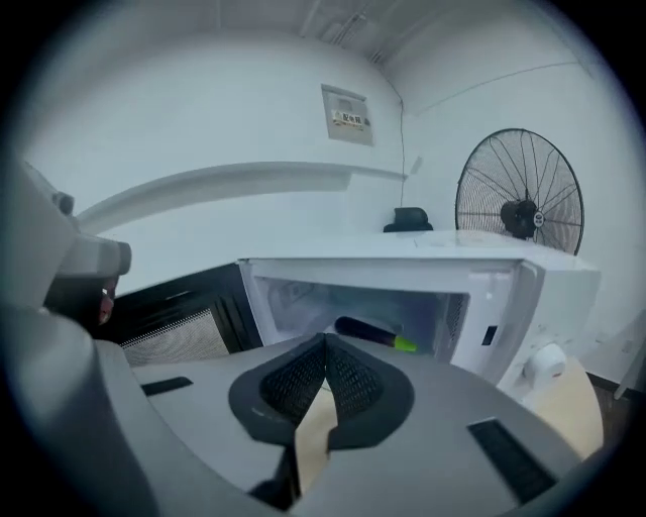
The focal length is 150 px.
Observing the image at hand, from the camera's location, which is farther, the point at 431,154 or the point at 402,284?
the point at 431,154

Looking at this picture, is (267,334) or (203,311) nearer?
(203,311)

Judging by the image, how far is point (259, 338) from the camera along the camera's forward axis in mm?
263

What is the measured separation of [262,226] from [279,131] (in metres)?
0.637

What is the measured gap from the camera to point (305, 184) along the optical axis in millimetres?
1054

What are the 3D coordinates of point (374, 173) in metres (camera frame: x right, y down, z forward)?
(0.413, -0.744, 1.166)

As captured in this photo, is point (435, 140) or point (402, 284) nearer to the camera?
point (402, 284)

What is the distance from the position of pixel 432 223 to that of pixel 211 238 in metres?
1.796

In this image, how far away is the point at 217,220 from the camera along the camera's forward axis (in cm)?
85.0

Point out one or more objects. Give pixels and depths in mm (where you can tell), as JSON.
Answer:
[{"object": "open door", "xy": [171, 313]}, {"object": "microwave", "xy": [404, 268], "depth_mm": 125}, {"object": "fan", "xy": [520, 192]}, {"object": "eggplant", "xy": [368, 330], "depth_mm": 237}]

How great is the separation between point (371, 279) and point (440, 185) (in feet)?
4.982

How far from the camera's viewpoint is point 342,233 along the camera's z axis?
1252mm

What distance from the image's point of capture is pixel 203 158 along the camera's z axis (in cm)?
63.1

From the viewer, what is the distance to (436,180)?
110.7 centimetres

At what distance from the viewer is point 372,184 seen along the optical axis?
3.871 feet

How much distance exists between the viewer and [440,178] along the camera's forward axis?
42.17 inches

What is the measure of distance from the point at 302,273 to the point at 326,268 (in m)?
0.035

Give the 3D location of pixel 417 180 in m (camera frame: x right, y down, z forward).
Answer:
(0.878, -0.776, 1.250)
